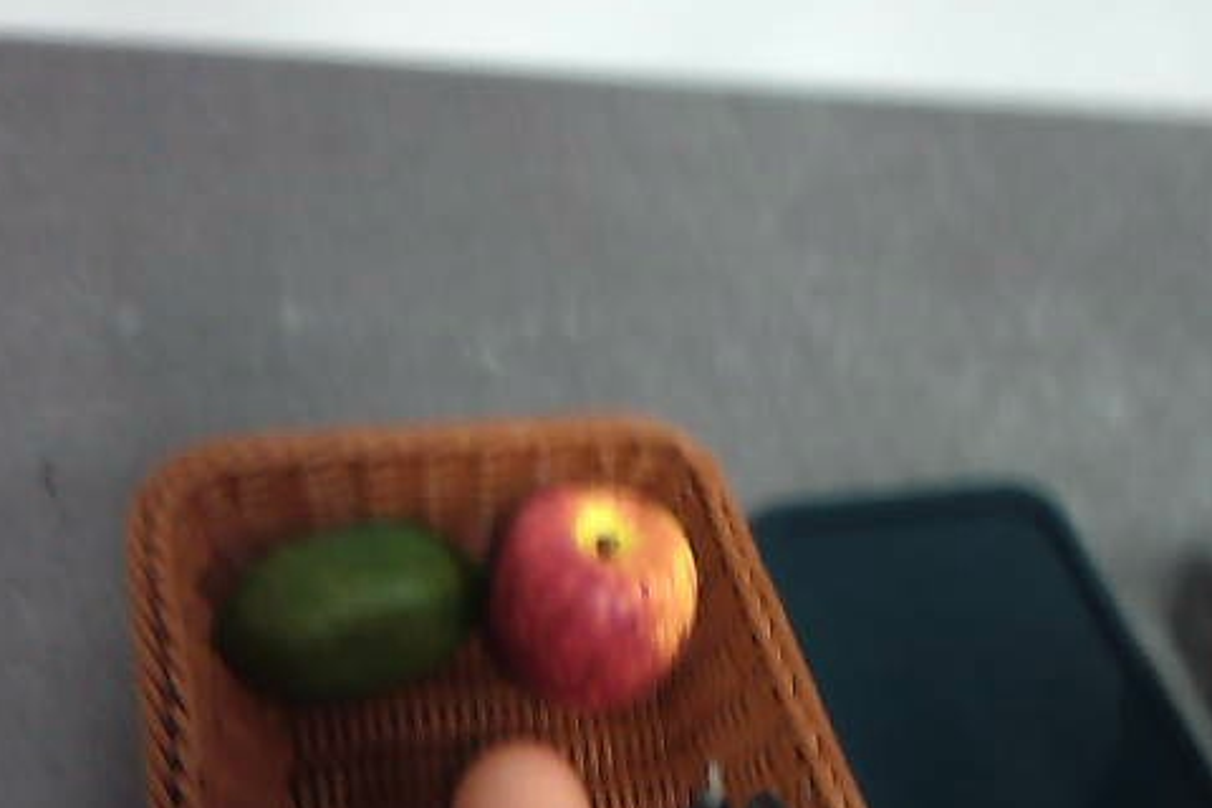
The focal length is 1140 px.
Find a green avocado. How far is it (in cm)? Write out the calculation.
Location: (354, 609)
Edges: (331, 532), (364, 693)
Apparent span = √((364 - 331)² + (693 - 532)²) = 164 px
True span ≈ 5.2 cm
Depth = focal length · true span / apparent span = 1140 · 5.2 / 164 = 36.1 cm
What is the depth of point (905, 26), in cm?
72.2
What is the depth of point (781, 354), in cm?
57.5
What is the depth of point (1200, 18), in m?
0.794
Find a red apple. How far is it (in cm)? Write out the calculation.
Location: (592, 602)
Edges: (593, 486), (593, 708)
Apparent span = 708 - 486 = 222 px
True span ≈ 7.6 cm
Depth = focal length · true span / apparent span = 1140 · 7.6 / 222 = 39.0 cm
